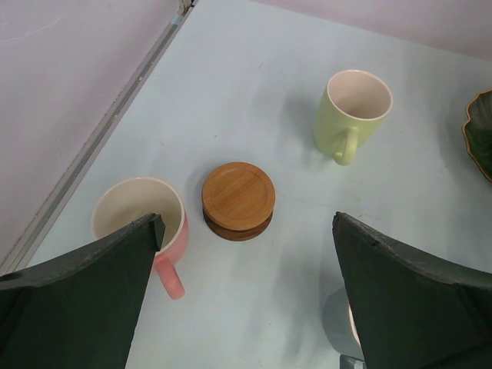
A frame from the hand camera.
Suppose a light puff of air blows the yellow-green mug at (356, 103) slightly toward the camera's left. Do the yellow-green mug at (356, 103) and the pink mug at (135, 197) end up further apart or closer together?
Closer together.
Between the yellow-green mug at (356, 103) and the pink mug at (135, 197), which has the larger pixel column number, counting from the image's left edge: the pink mug at (135, 197) or the yellow-green mug at (356, 103)?
The yellow-green mug.
Rejecting the object shown higher in the frame, which of the pink mug at (135, 197) or the yellow-green mug at (356, 103) would be chosen?
The pink mug.
